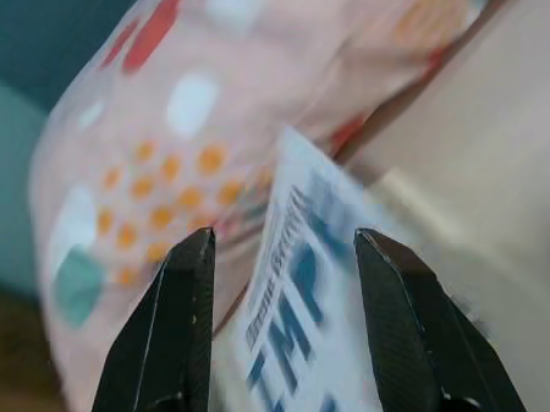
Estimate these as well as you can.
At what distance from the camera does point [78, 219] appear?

roughly 32.7cm

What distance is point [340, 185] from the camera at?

roughly 21.2cm

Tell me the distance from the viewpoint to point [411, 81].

roughly 31.0cm

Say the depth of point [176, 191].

roughly 30.3cm

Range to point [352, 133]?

roughly 30.9cm

